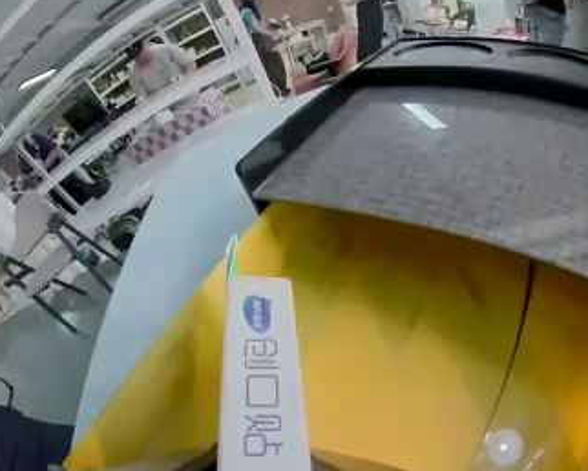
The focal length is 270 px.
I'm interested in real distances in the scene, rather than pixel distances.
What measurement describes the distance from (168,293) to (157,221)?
13.4 cm

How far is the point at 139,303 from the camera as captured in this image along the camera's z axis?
21.7 cm

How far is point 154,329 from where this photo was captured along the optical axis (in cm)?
19.2

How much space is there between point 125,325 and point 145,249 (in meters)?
0.100

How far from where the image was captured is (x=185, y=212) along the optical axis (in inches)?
12.01

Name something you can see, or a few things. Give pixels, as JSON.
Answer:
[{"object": "yellow box", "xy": [453, 345]}]

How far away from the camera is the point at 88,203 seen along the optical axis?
77.81 inches

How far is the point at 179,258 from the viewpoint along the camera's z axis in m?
0.246

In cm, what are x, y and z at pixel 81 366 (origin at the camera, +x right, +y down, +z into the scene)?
(-118.2, 66.4, 113.6)

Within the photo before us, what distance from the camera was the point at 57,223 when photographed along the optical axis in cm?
119.6

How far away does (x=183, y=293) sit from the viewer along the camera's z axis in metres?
0.209

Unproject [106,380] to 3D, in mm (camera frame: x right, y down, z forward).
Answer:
(-150, 109, 167)

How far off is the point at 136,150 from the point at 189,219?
2355 mm

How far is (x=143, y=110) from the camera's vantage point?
1.347 m
